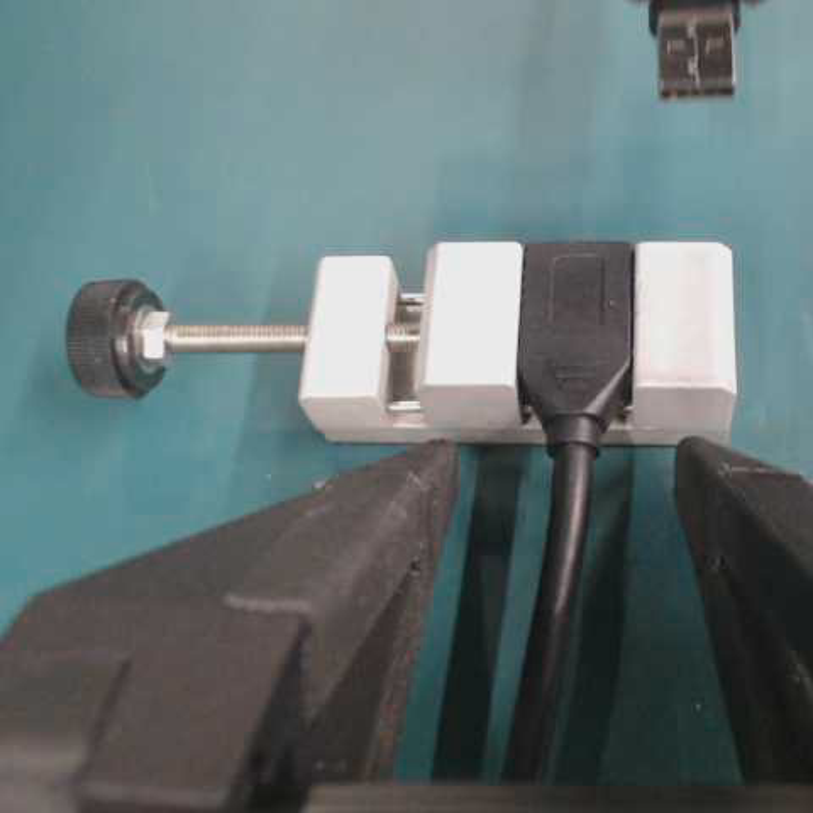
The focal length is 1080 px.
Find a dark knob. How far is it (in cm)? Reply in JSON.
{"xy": [104, 354], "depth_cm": 15.6}
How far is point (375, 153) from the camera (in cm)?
19.6
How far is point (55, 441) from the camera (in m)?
0.175
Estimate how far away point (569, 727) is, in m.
0.149
